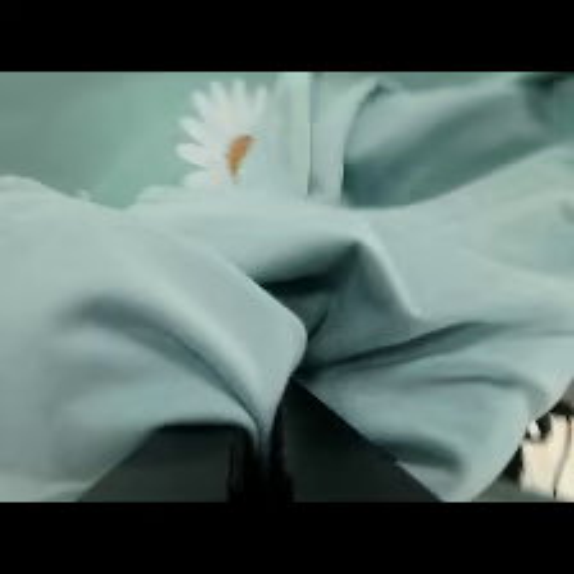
Can you measure pixel [93, 93] to pixel [147, 108]? Report lengths in centimetres. Return JSON.
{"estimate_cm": 3.7}
Give me the depth of pixel [47, 124]. Report lengths in centimetres. Return JSON.
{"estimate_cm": 36.7}
Which is farther out, pixel [93, 93] or pixel [270, 96]? Return JSON.
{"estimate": "pixel [270, 96]"}
distance pixel [47, 124] and pixel [42, 152]
Report lengths in centimetres. Return JSON.
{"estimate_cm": 1.8}
What's the range from the camera to pixel [167, 98]? Report lengths in centimetres. Return JSON.
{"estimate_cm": 42.0}
Is it more than 30 cm from the camera to pixel [147, 108]? Return JSON.
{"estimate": true}
Depth of pixel [60, 129] from the viewer? Report lengths in centimetres. Return JSON.
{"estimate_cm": 37.1}
